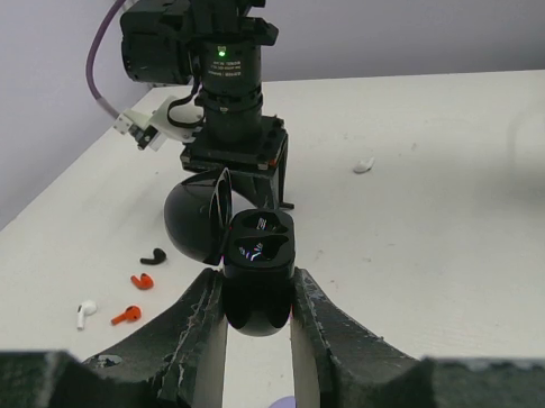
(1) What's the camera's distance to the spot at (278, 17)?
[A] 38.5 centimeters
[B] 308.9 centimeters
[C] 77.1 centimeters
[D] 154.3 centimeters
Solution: [C] 77.1 centimeters
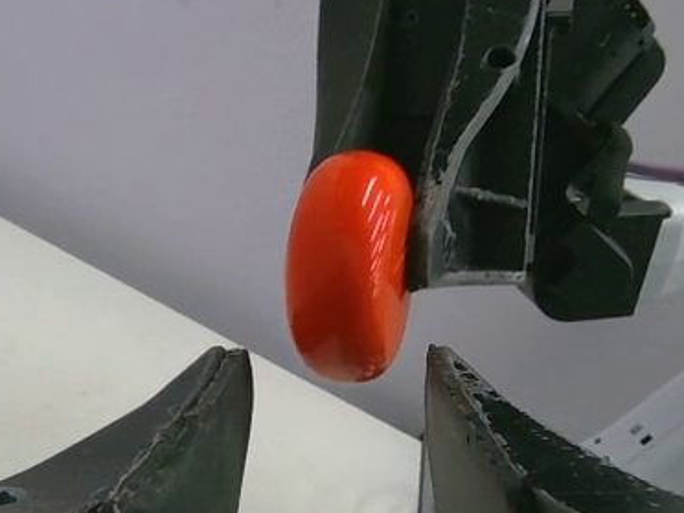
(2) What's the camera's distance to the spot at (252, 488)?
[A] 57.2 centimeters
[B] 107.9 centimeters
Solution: [A] 57.2 centimeters
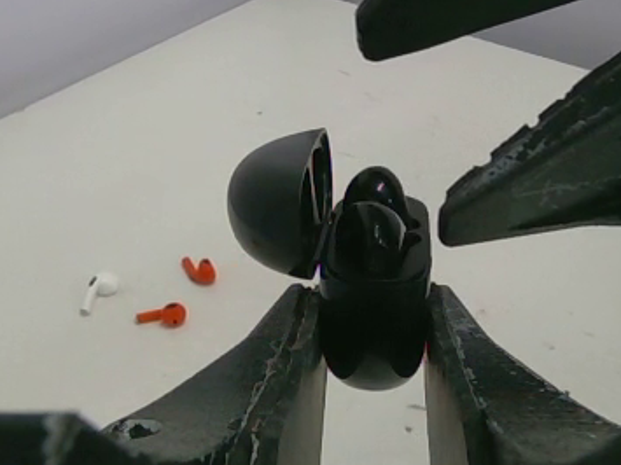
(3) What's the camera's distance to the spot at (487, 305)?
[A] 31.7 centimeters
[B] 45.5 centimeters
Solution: [B] 45.5 centimeters
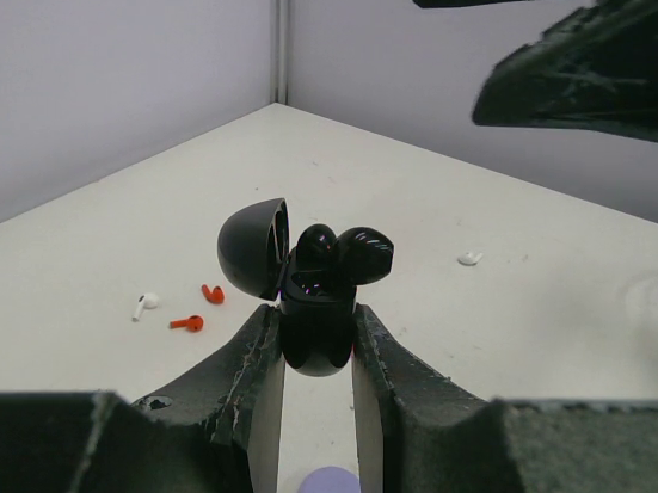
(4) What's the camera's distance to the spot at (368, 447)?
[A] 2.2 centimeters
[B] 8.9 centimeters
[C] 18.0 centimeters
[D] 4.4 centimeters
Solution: [B] 8.9 centimeters
